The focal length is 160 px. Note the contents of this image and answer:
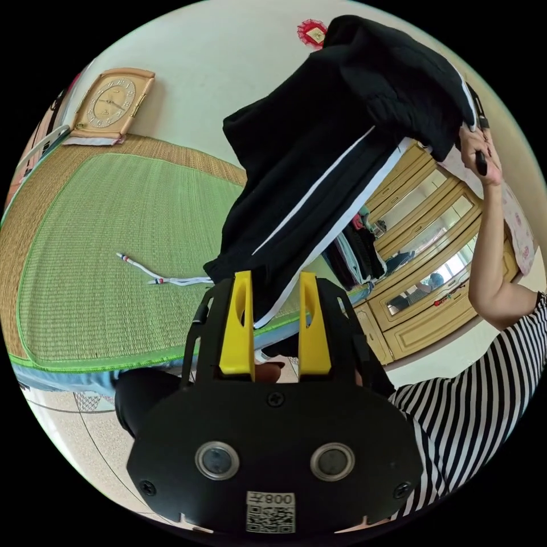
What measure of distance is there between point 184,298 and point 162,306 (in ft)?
0.167

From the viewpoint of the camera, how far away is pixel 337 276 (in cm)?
89.8

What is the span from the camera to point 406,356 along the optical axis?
1.339m

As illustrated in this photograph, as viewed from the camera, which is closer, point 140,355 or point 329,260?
point 140,355

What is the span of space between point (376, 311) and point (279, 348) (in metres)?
1.410

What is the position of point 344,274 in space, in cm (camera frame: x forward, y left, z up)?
(88.6, -39.6, 2.5)

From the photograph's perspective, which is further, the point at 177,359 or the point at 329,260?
the point at 329,260

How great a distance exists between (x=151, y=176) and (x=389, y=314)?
2.147 m

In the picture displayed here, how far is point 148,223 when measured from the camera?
0.319m

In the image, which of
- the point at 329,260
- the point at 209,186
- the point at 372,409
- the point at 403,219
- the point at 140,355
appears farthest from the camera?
the point at 403,219

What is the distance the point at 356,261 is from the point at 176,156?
110.3 centimetres

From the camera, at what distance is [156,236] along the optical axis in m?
0.322

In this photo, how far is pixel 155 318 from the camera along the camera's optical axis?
0.239 m

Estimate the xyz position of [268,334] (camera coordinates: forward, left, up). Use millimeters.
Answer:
(410, 22, -145)

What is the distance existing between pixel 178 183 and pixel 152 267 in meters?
0.398

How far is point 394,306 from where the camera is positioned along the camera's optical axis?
1452 millimetres

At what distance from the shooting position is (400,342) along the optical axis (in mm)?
1402

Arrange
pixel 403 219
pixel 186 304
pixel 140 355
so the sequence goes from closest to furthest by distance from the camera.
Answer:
pixel 140 355 → pixel 186 304 → pixel 403 219

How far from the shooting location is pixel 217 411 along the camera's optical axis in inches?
1.65

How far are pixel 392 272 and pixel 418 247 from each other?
0.399m

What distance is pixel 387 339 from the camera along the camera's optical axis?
1.497m

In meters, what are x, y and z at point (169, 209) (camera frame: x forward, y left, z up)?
(0.389, 0.318, 0.205)

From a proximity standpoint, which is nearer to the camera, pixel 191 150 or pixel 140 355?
pixel 140 355
